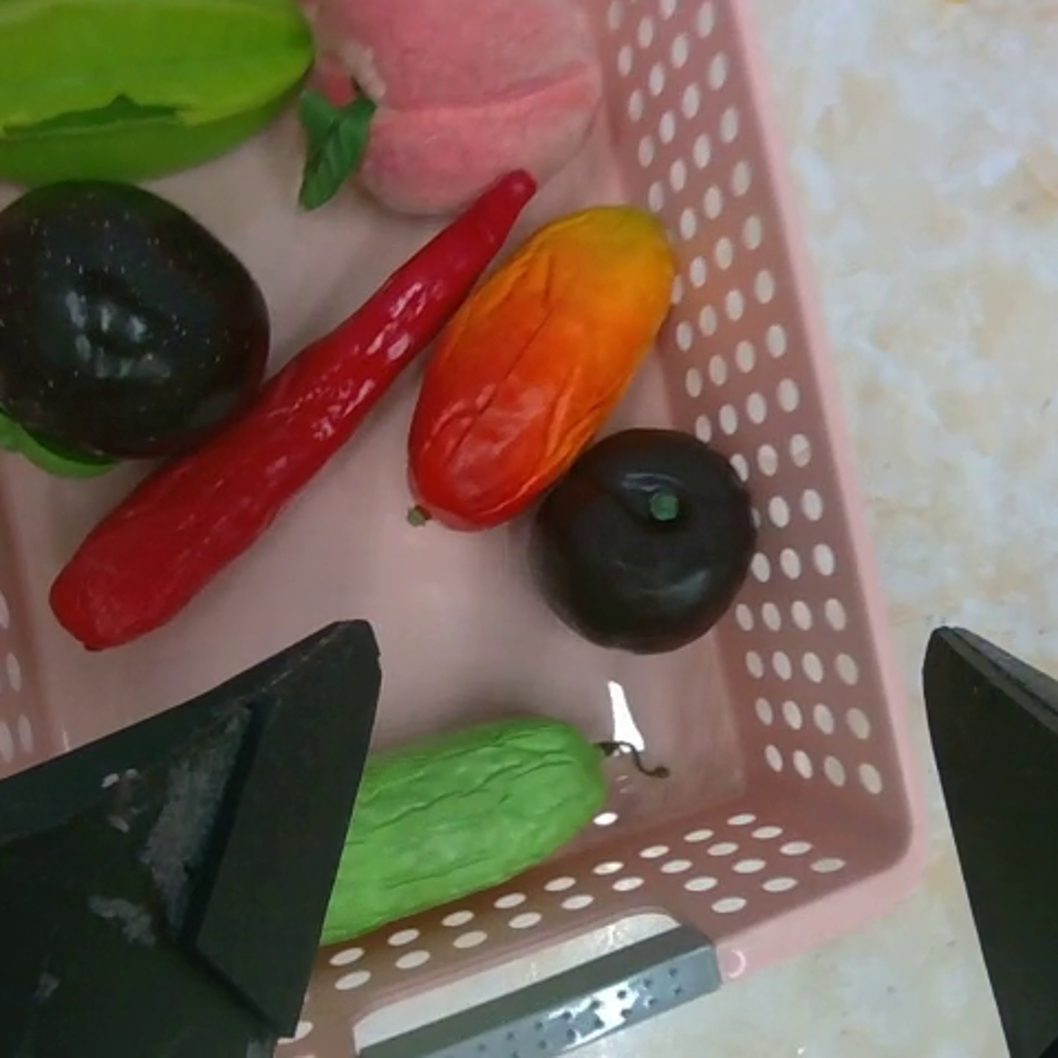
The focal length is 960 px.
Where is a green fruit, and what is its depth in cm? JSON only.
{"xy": [54, 89], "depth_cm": 21.7}
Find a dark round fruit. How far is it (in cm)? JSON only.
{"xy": [111, 307], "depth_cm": 20.3}
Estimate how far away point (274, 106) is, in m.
0.251
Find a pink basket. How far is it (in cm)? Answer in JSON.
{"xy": [761, 847], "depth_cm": 26.5}
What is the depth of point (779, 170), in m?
0.242
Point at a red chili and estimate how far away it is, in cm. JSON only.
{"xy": [197, 512], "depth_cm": 23.7}
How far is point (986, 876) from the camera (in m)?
0.121
